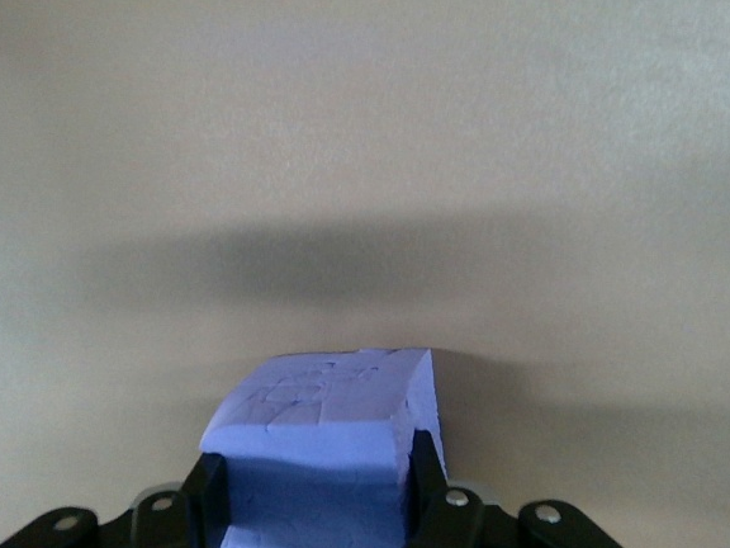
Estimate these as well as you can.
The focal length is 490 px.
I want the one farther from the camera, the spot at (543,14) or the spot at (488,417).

the spot at (488,417)

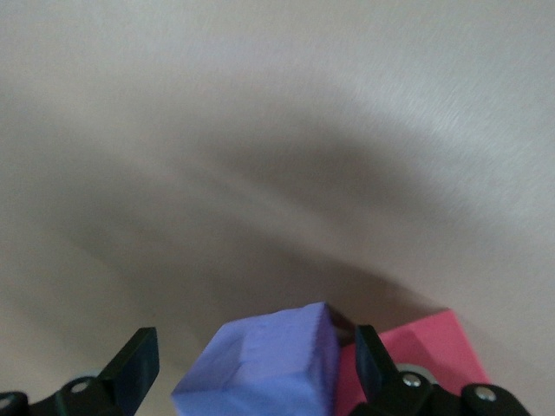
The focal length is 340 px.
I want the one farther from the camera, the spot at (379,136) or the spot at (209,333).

the spot at (209,333)

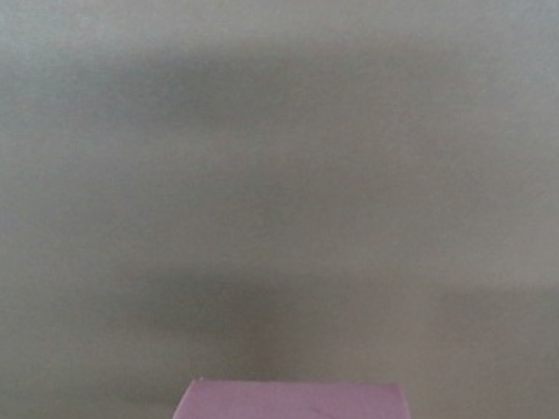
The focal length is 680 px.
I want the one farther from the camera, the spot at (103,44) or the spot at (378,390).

the spot at (103,44)

